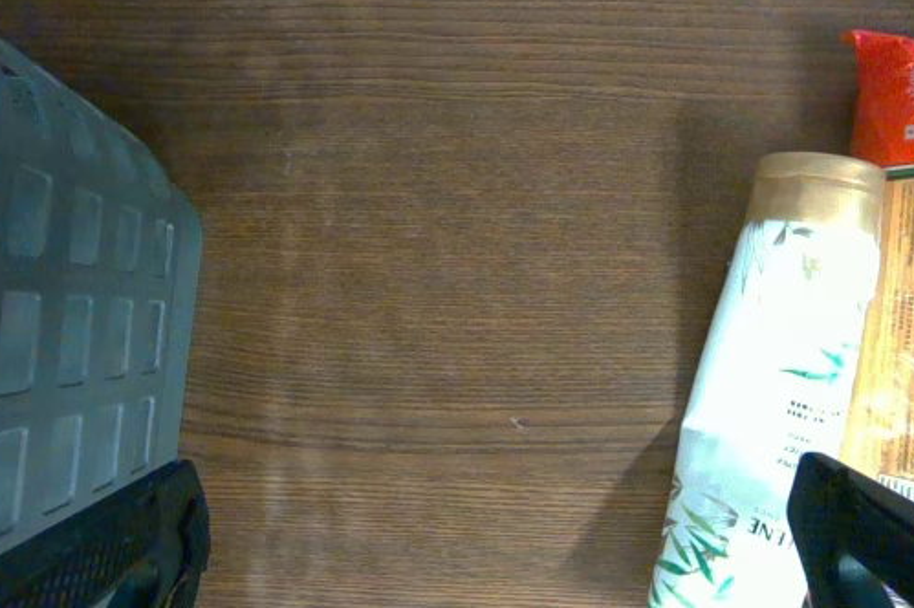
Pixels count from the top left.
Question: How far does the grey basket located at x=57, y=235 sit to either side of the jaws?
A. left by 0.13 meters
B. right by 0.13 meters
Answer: A

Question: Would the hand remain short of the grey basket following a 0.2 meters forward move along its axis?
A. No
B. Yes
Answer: A

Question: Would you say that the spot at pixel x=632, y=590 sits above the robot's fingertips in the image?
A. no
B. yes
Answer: A

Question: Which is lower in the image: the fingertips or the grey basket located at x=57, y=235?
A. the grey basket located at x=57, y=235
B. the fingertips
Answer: B

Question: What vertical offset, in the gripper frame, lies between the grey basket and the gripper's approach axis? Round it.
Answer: Up by 0.01 meters.

